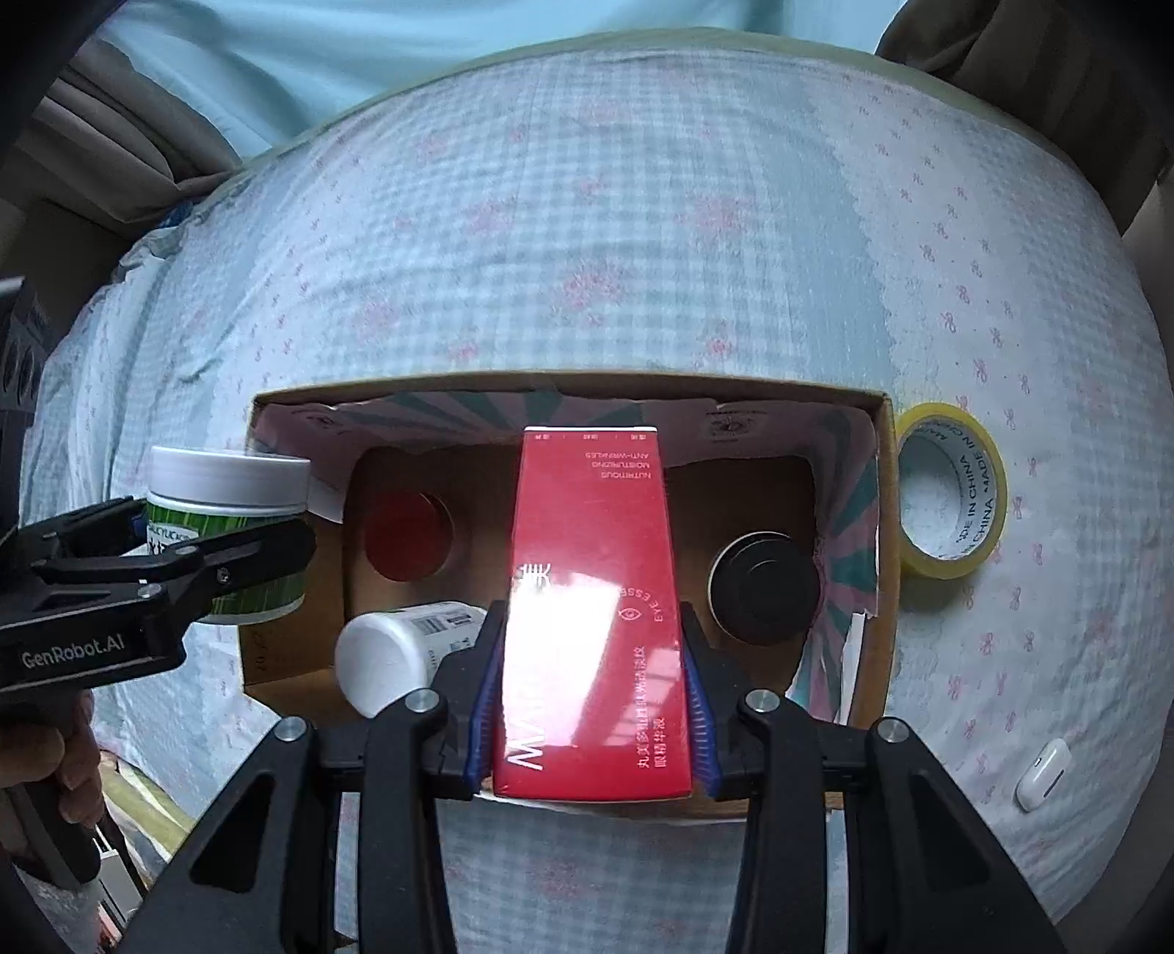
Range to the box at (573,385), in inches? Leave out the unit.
6.7

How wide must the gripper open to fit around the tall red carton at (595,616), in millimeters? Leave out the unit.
38

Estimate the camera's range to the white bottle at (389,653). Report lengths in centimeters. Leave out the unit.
16.2

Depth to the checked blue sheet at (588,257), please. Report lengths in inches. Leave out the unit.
10.8

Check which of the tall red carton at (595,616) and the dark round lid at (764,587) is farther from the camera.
dark round lid

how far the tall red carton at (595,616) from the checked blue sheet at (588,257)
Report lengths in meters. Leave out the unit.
0.261

